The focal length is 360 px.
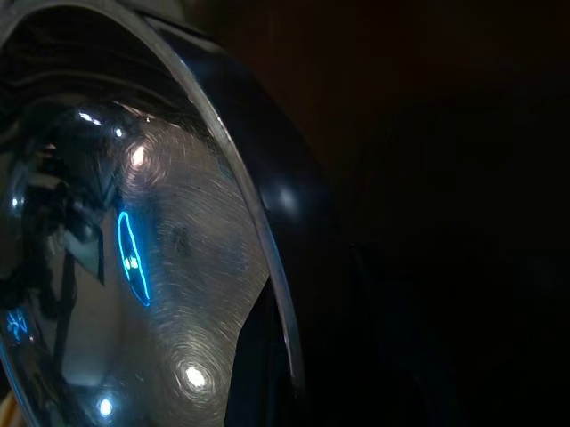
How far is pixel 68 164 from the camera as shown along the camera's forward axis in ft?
0.497

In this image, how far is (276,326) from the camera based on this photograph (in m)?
0.064

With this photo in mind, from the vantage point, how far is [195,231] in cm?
12.9

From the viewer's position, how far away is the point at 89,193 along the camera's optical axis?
0.153 m

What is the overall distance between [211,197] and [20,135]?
9.3 centimetres

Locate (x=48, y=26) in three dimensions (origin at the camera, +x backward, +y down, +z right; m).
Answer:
(-0.091, -0.046, -0.059)

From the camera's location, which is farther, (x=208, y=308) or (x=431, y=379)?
(x=208, y=308)

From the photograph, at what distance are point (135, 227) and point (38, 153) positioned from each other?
54mm

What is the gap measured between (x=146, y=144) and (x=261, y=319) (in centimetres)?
9.2

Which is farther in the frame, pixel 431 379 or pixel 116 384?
pixel 116 384

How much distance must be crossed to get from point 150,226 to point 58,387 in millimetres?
98

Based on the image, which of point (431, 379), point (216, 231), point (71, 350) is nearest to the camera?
point (431, 379)

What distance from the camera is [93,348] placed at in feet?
0.542

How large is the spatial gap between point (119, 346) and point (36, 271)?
2.17 inches

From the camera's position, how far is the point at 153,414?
0.150m

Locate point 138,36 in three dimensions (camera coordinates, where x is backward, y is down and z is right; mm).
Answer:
(-65, -31, -26)

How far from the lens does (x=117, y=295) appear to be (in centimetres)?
15.8

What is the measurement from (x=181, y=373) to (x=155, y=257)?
0.048 meters

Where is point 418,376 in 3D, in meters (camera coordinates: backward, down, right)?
(-0.061, 0.029, 0.023)

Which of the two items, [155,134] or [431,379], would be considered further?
[155,134]

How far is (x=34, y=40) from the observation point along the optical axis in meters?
0.100

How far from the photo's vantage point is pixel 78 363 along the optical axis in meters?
0.167

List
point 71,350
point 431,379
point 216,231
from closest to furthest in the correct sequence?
point 431,379, point 216,231, point 71,350
